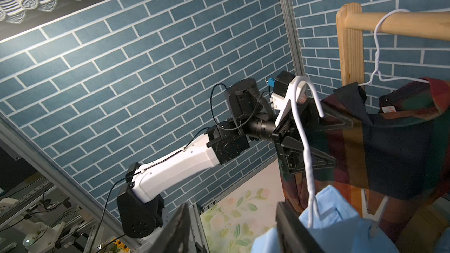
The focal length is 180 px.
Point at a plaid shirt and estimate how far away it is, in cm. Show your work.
Position in the image: (405, 153)
Edges: (391, 93), (400, 232)
Span in pixels = sqrt((400 - 391)^2 + (232 - 93)^2) = 139 px
Physical span: about 27.1 cm
Depth = focal length * physical span / span in pixels = 180 * 27.1 / 139 = 35.1 cm
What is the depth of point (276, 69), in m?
0.812
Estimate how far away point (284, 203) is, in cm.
9.0
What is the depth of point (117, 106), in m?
0.604
